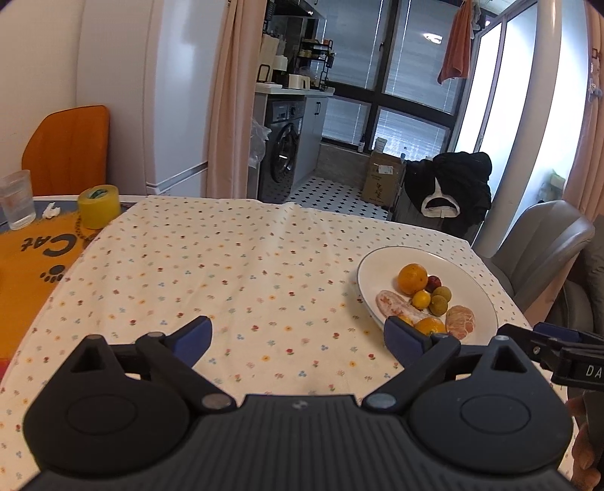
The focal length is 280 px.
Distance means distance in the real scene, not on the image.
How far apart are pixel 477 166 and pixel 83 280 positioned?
55.36 inches

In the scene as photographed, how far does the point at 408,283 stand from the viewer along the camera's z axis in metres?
0.348

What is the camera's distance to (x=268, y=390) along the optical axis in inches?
9.05

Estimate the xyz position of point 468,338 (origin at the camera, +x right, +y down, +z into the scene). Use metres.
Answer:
(0.206, 0.105, 0.287)

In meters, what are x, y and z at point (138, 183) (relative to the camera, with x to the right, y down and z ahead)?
(-0.579, -0.248, 0.875)

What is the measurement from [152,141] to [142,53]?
0.313 metres

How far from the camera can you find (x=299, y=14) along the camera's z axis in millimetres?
1648

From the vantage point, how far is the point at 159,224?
0.412 meters

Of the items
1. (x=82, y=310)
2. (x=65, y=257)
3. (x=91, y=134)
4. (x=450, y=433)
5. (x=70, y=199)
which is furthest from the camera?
(x=91, y=134)

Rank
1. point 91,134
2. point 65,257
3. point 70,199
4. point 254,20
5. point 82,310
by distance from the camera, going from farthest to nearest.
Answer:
point 254,20 > point 91,134 > point 70,199 > point 65,257 > point 82,310

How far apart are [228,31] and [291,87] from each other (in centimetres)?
92.3

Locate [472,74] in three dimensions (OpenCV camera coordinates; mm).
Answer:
(1494, -1532, 1717)

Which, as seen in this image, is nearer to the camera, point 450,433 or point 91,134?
point 450,433

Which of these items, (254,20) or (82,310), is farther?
(254,20)

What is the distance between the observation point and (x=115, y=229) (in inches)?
14.02

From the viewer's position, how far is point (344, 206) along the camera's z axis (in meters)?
2.359

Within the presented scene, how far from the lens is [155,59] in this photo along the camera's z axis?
630 millimetres

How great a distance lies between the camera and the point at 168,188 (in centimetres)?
94.6

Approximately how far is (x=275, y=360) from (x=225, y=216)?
0.291 meters

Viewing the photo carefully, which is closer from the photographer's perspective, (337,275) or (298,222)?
(337,275)

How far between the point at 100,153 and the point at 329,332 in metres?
0.918

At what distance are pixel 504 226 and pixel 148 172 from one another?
1512 millimetres

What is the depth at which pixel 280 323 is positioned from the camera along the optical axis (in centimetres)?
29.9
